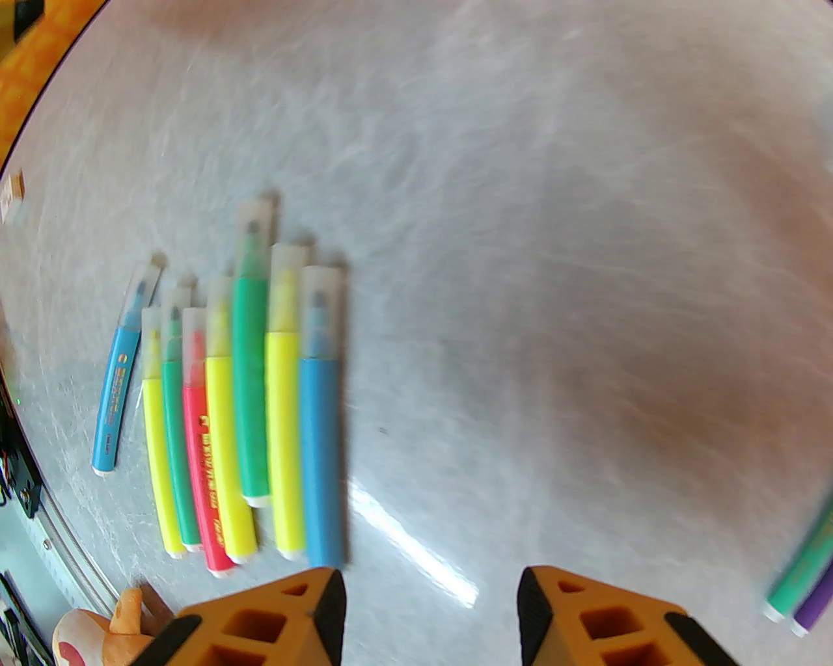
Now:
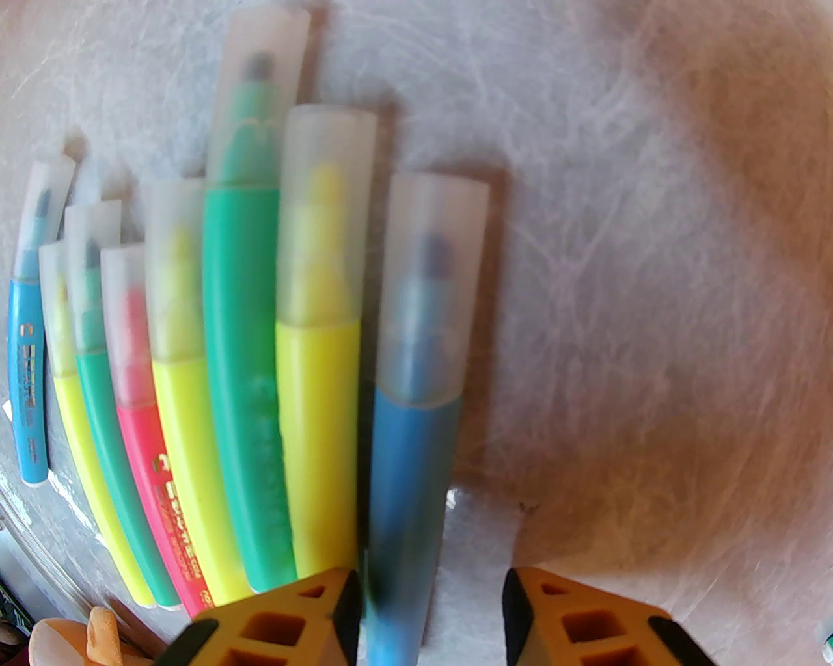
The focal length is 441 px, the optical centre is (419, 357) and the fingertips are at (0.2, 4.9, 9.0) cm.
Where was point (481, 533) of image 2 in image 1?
[361, 449]
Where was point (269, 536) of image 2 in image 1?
[256, 452]
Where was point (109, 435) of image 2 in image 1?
[173, 409]
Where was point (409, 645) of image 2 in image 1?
[331, 546]
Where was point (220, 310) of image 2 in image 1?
[240, 329]
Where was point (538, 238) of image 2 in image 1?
[365, 289]
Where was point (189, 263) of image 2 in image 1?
[226, 313]
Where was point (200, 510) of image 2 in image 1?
[220, 443]
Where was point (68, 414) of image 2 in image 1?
[148, 402]
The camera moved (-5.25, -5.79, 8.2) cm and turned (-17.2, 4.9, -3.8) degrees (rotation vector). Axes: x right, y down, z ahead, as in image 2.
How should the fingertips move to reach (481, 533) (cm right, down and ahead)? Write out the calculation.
In image 1: (361, 449)
Lens distortion: small
Without the rotation = (361, 449) rotated by (17.2, -4.9, 3.8) degrees = (321, 310)
Shift in y = 310 − 533 = -223 px
Pixels from centre = 310 − 357 = -47 px
Depth = (focal length × move down − pixels from centre × move ahead) / shift = (441 × (-5.79) − (-47) × 8.2) / (-223) = (-2553.39 − (-385.4)) / (-223) = -2167.99 / (-223) = 9.7 cm
Right of the camera ≈ 1.5 cm
Down from the camera ≈ 4.1 cm
Offset = (right, down, depth) − fingertips = (1.5, 4.1, 9.7) − (0.2, 4.9, 9.0) = (1.3, -0.8, 0.7) cm
Would closing now pinch that exact spot? maybe
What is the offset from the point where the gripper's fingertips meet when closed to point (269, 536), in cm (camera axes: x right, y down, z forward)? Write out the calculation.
In image 1: (256, 452)
Lens distortion: small
Without the rotation = (256, 452) rotated by (17.2, -4.9, 3.8) degrees = (213, 307)
Shift in y = 307 − 536 = -229 px
Pixels from centre = 307 − 357 = -50 px
Depth = (focal length × move down − pixels from centre × move ahead) / shift = (441 × (-5.79) − (-50) × 8.2) / (-229) = (-2553.39 − (-410)) / (-229) = -2143.39 / (-229) = 9.4 cm
Right of the camera ≈ -3.6 cm
Down from the camera ≈ 4.3 cm
Offset = (right, down, depth) − fingertips = (-3.6, 4.3, 9.4) − (0.2, 4.9, 9.0) = (-3.8, -0.6, 0.4) cm
Would closing now pinch that exact spot? maybe
